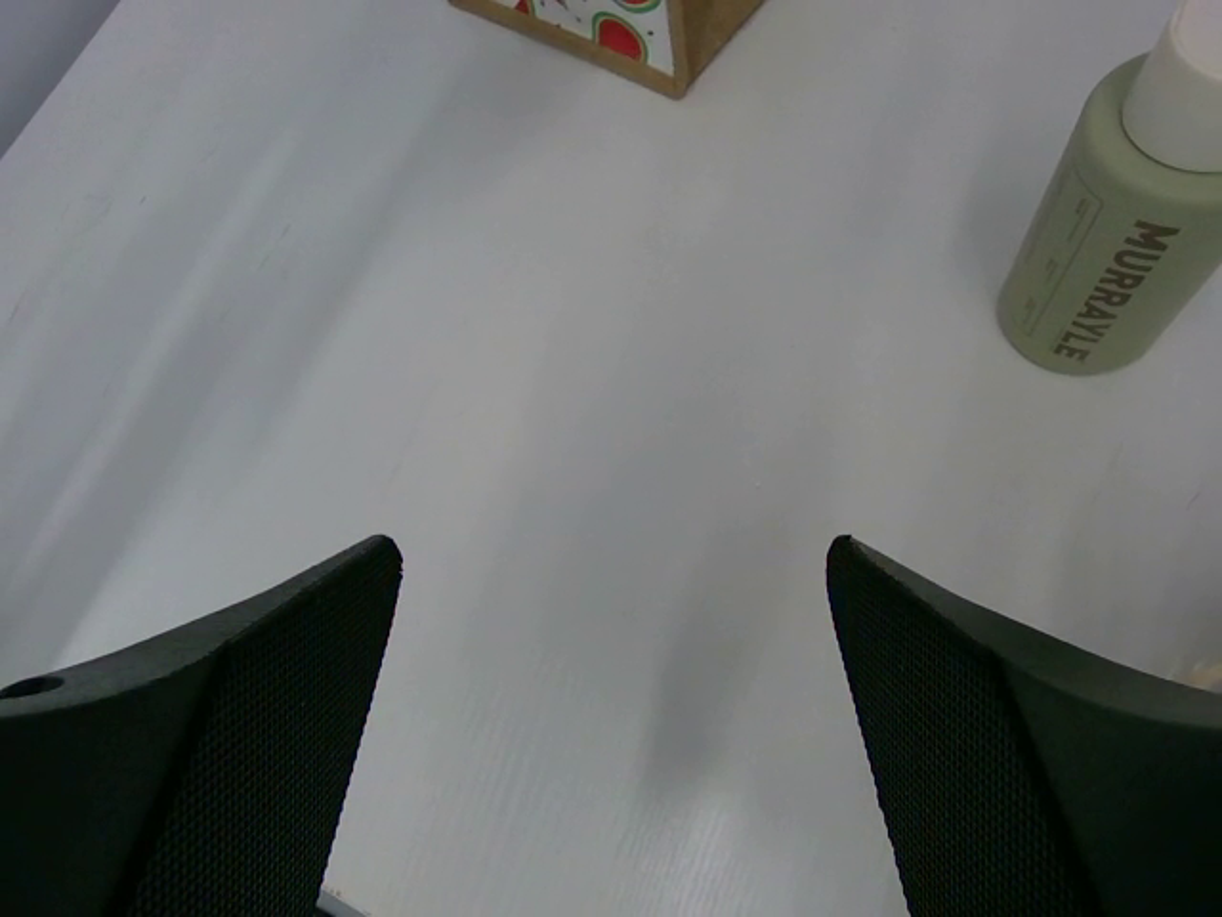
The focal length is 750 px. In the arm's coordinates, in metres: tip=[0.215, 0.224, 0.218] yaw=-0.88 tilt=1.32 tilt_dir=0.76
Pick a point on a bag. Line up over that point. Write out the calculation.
Bag: pixel (655, 42)
Spot straight below the gripper: (734, 681)
Error right in the picture ≈ -0.017 m
Error up in the picture ≈ 0.356 m
Picture right, in the arm's axes = (cos(yaw), sin(yaw)) = (cos(-0.88), sin(-0.88)) = (0.637, -0.771)
Picture up, in the arm's axes = (-sin(yaw), cos(yaw)) = (0.771, 0.637)
Move = error right × picture right + error up × picture up = -0.017 × (0.637, -0.771) + 0.356 × (0.771, 0.637) = (0.264, 0.240) m
Goal = tip + move = (0.215, 0.224) + (0.264, 0.240) = (0.479, 0.464) m
Distance to move = √(0.264² + 0.240²) = 0.357 m
Lined up to begin with (within 0.02 m)? 0.357 ≥ 0.02, so no
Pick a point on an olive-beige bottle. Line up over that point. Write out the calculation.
Olive-beige bottle: pixel (1121, 247)
Spot straight below the gripper: (734, 681)
Error right in the picture ≈ 0.155 m
Error up in the picture ≈ 0.129 m
Picture right, in the arm's axes = (cos(yaw), sin(yaw)) = (cos(-0.88), sin(-0.88)) = (0.637, -0.771)
Picture up, in the arm's axes = (-sin(yaw), cos(yaw)) = (0.771, 0.637)
Move = error right × picture right + error up × picture up = 0.155 × (0.637, -0.771) + 0.129 × (0.771, 0.637) = (0.198, -0.037) m
Goal = tip + move = (0.215, 0.224) + (0.198, -0.037) = (0.413, 0.187) m
Distance to move = √(0.198² + (-0.037)²) = 0.201 m
Lined up to begin with (within 0.02 m)? 0.201 ≥ 0.02, so no
